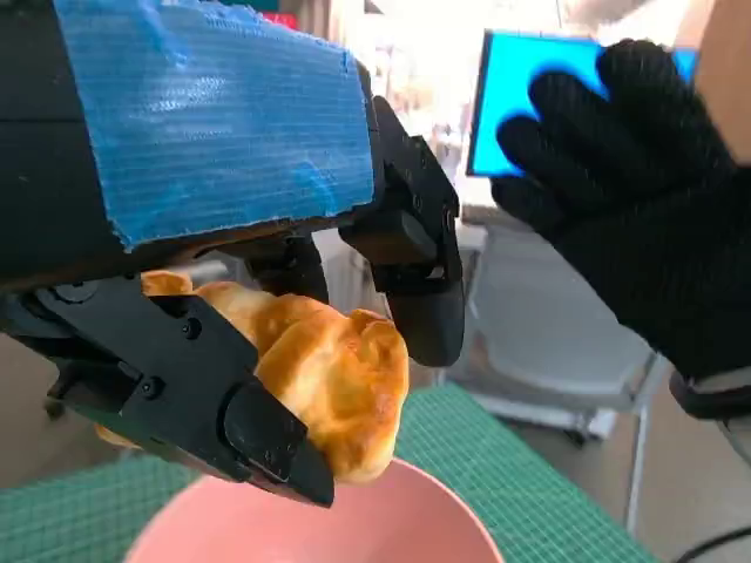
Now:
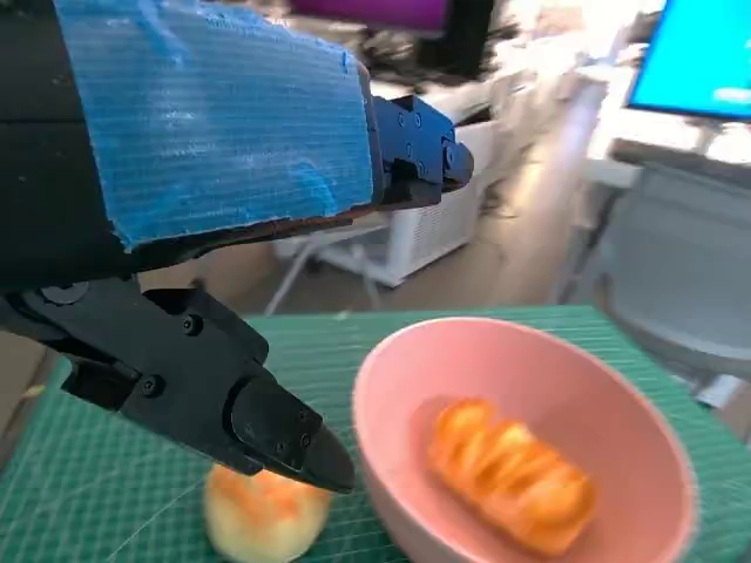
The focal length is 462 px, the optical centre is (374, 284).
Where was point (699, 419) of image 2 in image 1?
[563, 493]
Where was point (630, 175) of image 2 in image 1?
[481, 236]
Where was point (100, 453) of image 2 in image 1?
out of view
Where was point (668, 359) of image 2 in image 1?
[549, 404]
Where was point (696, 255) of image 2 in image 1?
[550, 303]
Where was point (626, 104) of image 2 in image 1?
[468, 172]
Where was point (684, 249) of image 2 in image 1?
[539, 299]
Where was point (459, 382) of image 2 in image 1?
[292, 527]
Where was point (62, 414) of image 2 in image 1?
out of view
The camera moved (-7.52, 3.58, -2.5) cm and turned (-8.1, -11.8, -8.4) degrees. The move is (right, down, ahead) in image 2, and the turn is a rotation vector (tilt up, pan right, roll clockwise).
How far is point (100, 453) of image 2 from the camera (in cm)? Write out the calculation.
Match in image 1: out of view, so can't triangulate
Depth ≈ 31.3 cm
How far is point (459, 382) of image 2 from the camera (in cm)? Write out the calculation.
Match in image 1: (292, 527)
Lens distortion: small
Without the rotation = (292, 527) rotated by (8.1, 11.8, 8.4) degrees = (363, 438)
Disparity in x = 363 - 459 = -96 px
Pixels from centre = 363 - 374 = -11 px
Depth = (focal length × move right - pixels from centre × move ahead) / disparity = (462 × (-7.52) - (-11) × (-2.5)) / (-96) = (-3474.24 - 27.5) / (-96) = -3501.74 / (-96) = 36.5 cm
